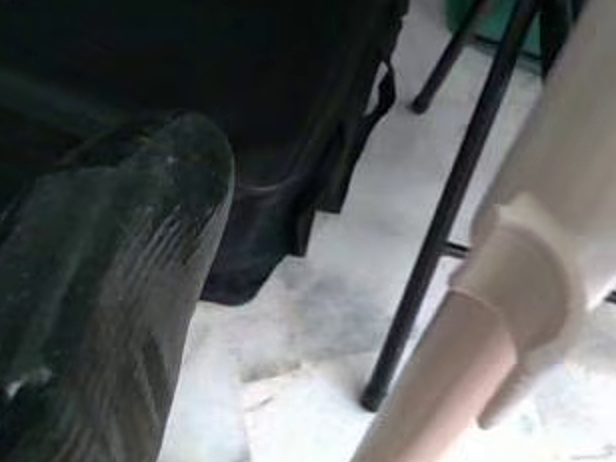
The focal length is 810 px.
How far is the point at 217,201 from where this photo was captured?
0.299ft

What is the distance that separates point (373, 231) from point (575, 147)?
2.751 feet

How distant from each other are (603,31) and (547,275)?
0.030 meters

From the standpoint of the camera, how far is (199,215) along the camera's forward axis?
0.084 meters

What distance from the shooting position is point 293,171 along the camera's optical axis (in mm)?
654

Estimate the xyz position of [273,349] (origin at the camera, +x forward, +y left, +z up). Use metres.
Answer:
(0.831, 0.033, -0.115)

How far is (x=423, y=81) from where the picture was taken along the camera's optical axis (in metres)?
1.064

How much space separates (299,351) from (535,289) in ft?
2.458

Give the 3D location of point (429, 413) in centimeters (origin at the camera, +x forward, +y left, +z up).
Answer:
(11.6, -1.7, -2.5)

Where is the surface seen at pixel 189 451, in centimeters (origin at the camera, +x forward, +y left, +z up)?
(76.8, 10.5, -19.5)

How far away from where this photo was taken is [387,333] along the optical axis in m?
0.863

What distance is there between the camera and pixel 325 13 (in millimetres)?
771

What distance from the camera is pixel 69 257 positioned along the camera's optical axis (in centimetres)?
6.5

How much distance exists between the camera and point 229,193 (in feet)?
0.322

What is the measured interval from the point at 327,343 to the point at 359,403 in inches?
2.67

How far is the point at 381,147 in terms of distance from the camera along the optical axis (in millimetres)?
986
